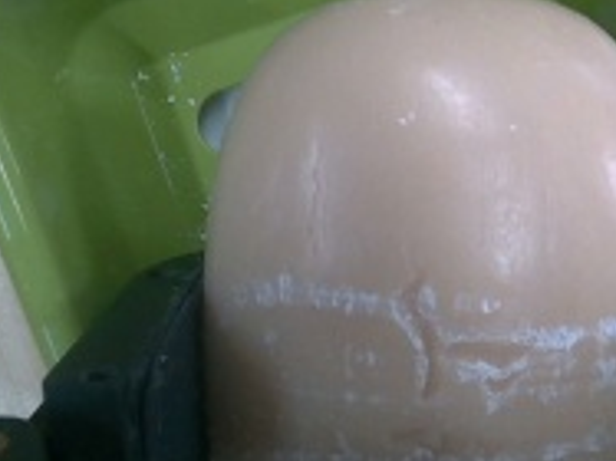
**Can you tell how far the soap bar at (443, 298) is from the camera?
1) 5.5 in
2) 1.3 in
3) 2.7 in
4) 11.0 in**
3)

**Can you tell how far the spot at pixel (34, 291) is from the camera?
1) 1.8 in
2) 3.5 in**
2)

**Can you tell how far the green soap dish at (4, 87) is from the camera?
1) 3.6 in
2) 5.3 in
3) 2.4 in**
1)

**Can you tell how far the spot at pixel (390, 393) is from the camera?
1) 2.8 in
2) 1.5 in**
1)

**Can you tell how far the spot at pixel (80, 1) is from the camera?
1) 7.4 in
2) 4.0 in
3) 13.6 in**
2)

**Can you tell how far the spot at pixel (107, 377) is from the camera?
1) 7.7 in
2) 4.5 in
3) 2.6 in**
3)

